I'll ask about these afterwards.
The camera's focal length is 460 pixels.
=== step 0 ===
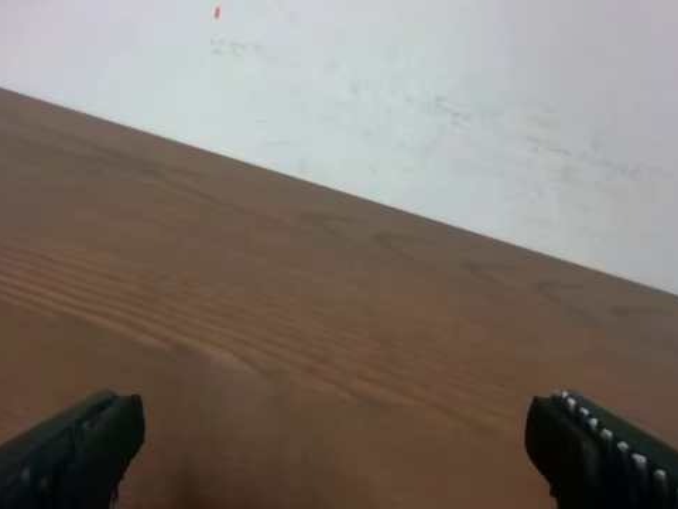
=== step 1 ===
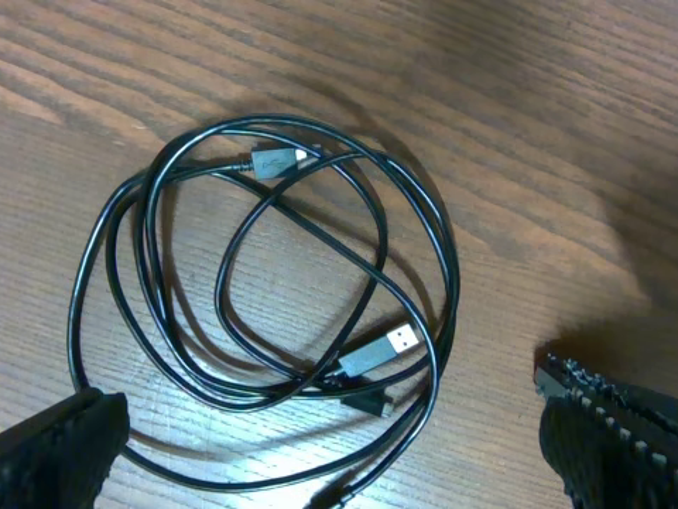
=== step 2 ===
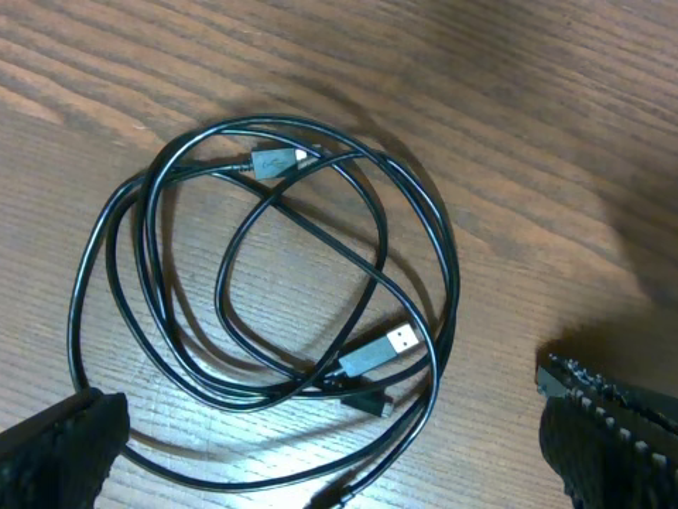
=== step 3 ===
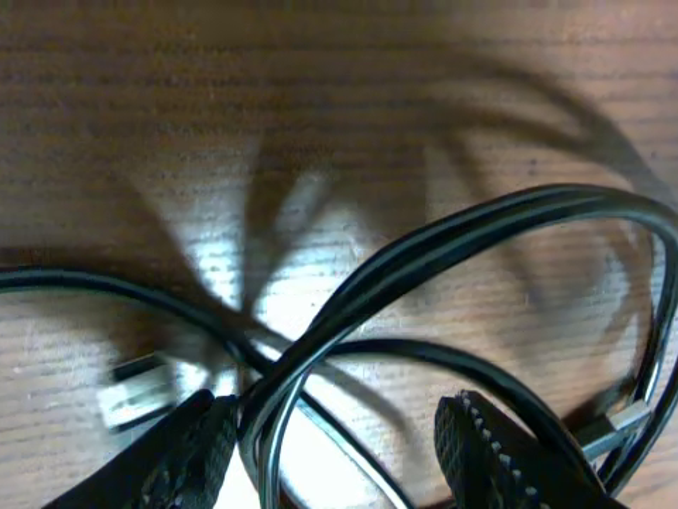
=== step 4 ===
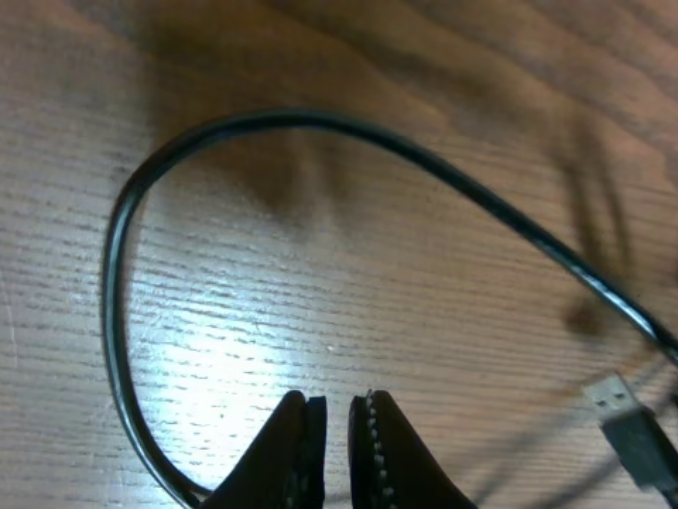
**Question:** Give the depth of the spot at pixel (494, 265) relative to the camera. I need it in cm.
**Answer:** 14.9 cm

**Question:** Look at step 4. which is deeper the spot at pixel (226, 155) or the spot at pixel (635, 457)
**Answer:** The spot at pixel (635, 457)

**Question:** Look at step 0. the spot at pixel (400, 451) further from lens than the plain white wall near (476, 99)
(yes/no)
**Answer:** No

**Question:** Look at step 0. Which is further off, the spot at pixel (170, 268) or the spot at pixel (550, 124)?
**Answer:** The spot at pixel (550, 124)

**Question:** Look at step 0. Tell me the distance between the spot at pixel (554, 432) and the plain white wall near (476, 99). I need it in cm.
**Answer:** 52.3 cm

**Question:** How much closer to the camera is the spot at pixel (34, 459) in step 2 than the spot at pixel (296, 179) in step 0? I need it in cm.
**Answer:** 53.6 cm

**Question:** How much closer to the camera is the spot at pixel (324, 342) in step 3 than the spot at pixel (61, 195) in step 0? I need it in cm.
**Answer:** 32.7 cm

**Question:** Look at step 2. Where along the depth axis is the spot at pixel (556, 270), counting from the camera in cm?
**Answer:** 23.5 cm

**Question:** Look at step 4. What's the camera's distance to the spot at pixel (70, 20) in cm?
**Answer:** 10.1 cm

